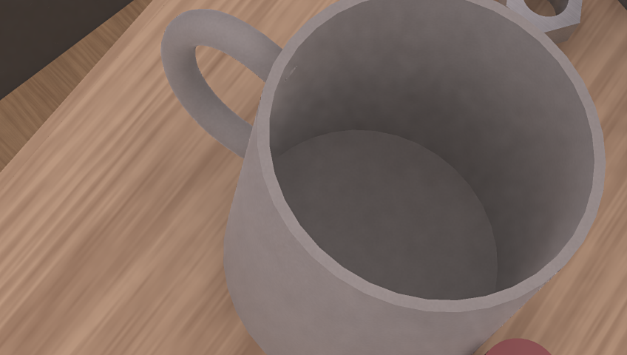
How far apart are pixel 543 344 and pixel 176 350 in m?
0.12

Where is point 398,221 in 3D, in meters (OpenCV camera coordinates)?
(0.027, 0.014, 0.434)

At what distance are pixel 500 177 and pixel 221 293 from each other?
0.09 meters

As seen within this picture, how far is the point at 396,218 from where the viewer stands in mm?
434

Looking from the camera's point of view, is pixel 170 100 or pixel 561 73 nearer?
pixel 561 73

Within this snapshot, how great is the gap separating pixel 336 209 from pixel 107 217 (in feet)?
0.23

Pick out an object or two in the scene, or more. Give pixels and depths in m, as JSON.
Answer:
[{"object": "mug", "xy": [395, 172], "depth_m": 0.440}]

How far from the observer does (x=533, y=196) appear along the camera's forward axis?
1.308 ft

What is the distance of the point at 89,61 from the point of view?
1.71 m

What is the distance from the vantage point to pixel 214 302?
0.42 metres

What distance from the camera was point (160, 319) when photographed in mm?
415

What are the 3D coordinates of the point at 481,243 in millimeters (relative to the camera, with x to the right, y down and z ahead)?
(53, 21, 436)

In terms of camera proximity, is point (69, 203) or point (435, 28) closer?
point (435, 28)

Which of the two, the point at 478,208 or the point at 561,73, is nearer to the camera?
the point at 561,73

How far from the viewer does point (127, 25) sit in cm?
173.8

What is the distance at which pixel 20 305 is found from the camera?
0.41 metres

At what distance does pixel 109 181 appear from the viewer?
0.43 meters

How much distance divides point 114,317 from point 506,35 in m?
0.14
